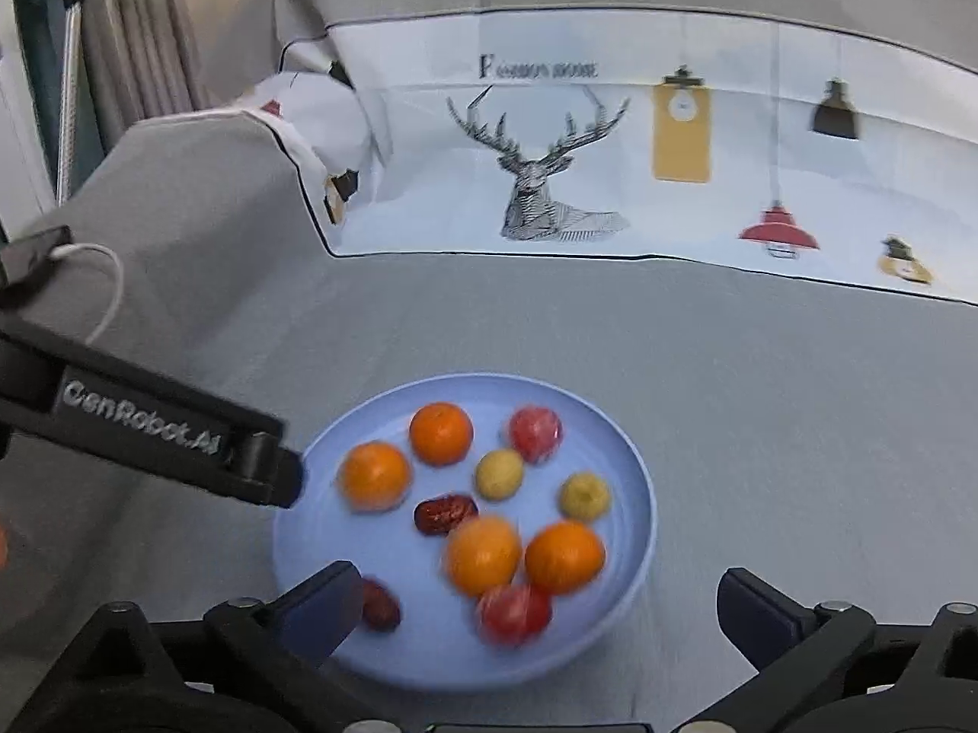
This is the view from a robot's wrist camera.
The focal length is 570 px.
1. checking depth order, the small round orange fruit at x=565, y=556 or the yellow-green fruit at x=501, y=470 nearer the camera? Tell me briefly.
Going with the small round orange fruit.
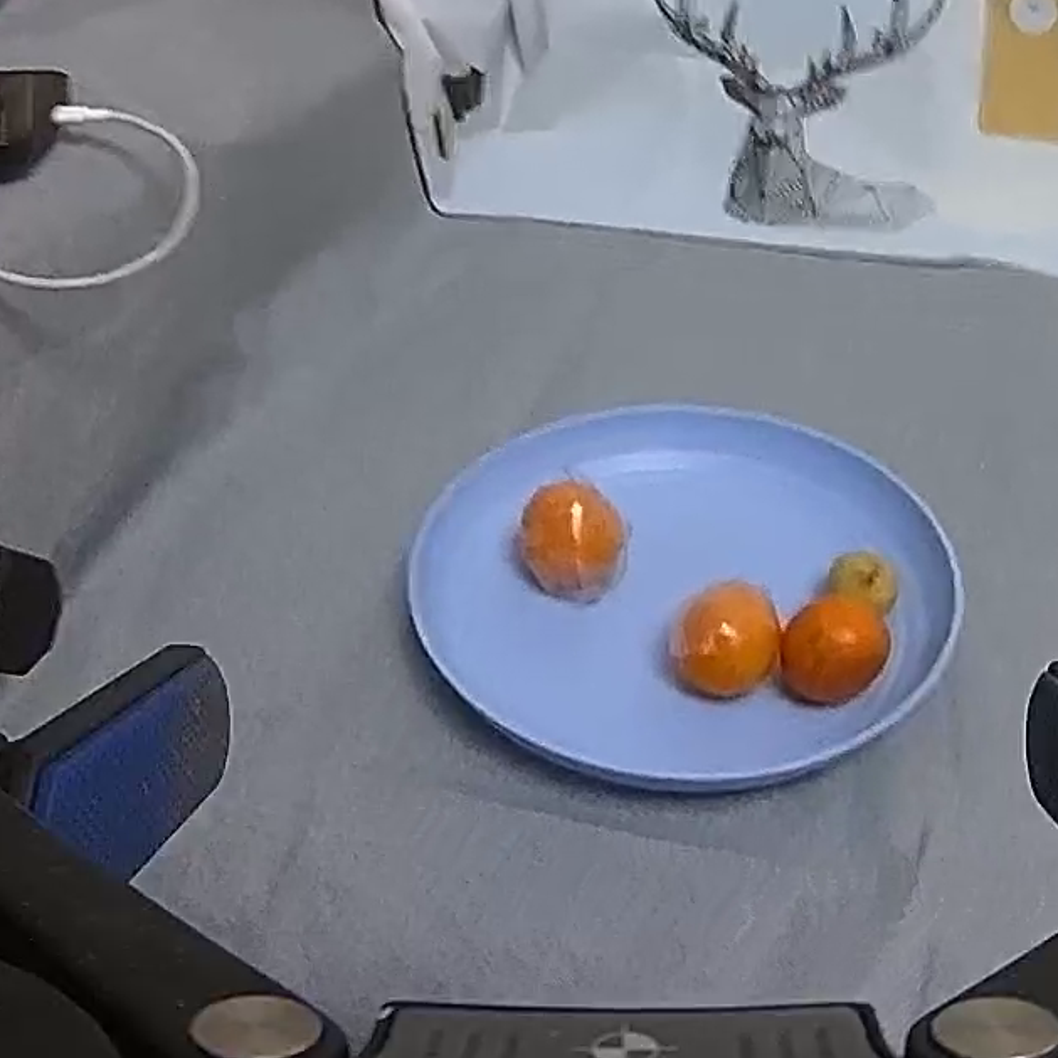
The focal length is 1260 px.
2. checking depth order, the orange at x=831, y=650 or the blue plate at x=710, y=490 nearer the camera? Tell me briefly.
Going with the orange.
